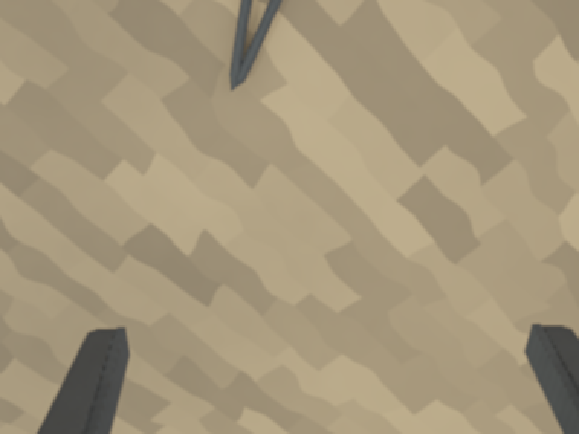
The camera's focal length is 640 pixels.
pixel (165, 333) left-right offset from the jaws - Left 4.9 cm
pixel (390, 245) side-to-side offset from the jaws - Right 3.4 cm
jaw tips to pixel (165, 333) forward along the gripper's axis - 10.0 cm
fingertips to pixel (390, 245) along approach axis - 10.5 cm
